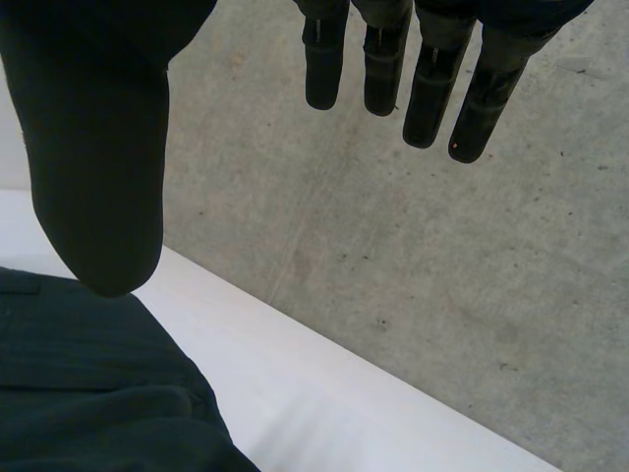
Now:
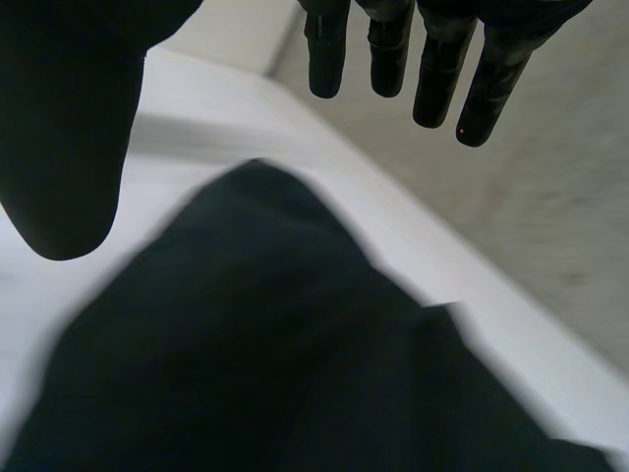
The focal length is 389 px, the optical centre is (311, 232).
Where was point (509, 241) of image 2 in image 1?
[326, 305]
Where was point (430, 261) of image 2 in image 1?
[252, 347]
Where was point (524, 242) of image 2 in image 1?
[338, 303]
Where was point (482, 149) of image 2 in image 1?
[282, 229]
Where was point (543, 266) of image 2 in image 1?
[358, 321]
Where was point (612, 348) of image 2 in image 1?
[429, 377]
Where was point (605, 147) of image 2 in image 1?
[372, 209]
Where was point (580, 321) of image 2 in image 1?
[400, 361]
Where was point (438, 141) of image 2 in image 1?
[244, 227]
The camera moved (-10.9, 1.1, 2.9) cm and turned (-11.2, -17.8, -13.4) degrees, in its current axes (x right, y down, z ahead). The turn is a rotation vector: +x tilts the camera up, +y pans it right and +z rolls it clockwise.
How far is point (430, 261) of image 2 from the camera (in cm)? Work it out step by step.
In image 1: (252, 347)
Lens distortion: small
Corrected for the turn = (252, 347) rotated by (11.2, 17.8, 13.4) degrees = (358, 265)
Shift in x = 358 - 430 = -72 px
Pixels from centre = 358 - 311 = 47 px
Depth = (focal length · move right - pixels from centre · move ahead) / shift = (389 · (-10.9) - 47 · 2.9) / (-72) = (-4240.1 - 136.3) / (-72) = -4376.4 / (-72) = 60.8 cm
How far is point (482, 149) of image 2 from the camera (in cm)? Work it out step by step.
In image 1: (282, 229)
Lens distortion: small
Corrected for the turn = (282, 229) rotated by (11.2, 17.8, 13.4) degrees = (416, 158)
Shift in x = 416 - 482 = -66 px
Pixels from centre = 416 - 311 = 105 px
Depth = (focal length · move right - pixels from centre · move ahead) / shift = (389 · (-10.9) - 105 · 2.9) / (-66) = (-4240.1 - 304.5) / (-66) = -4544.6 / (-66) = 68.9 cm
